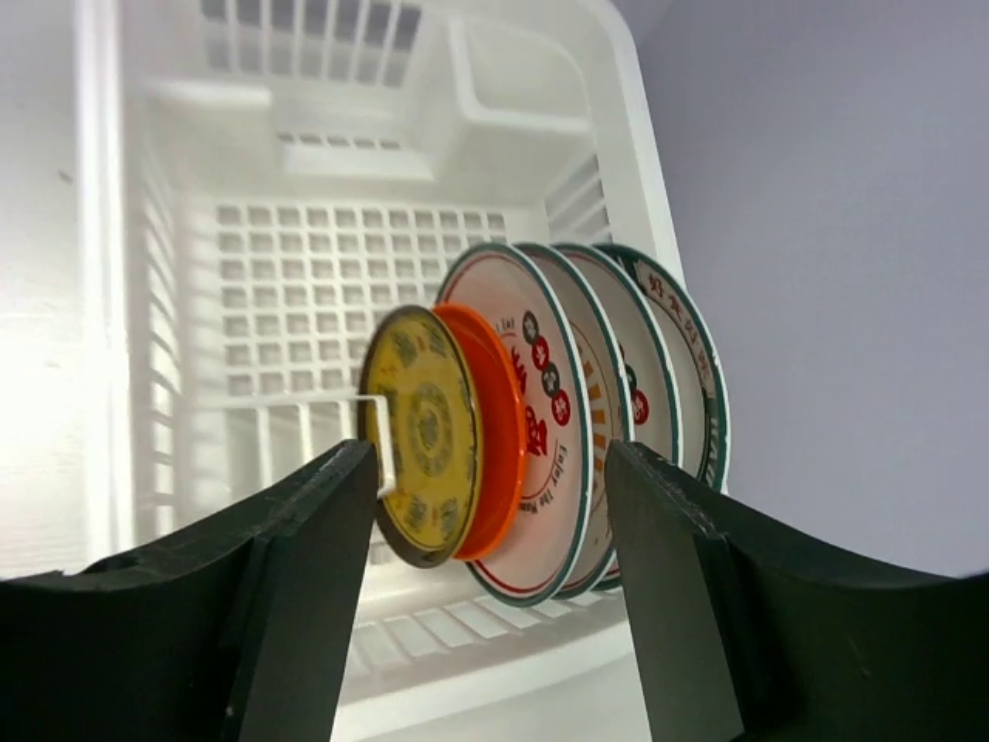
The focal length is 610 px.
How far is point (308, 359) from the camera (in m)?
0.42
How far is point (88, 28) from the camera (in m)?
0.28
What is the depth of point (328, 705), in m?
0.11
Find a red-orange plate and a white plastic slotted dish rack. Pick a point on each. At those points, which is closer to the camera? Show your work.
Red-orange plate: pixel (499, 394), depth ~ 31.1 cm
White plastic slotted dish rack: pixel (294, 163), depth ~ 40.7 cm
Comparison: 31.1 < 40.7
Answer: red-orange plate
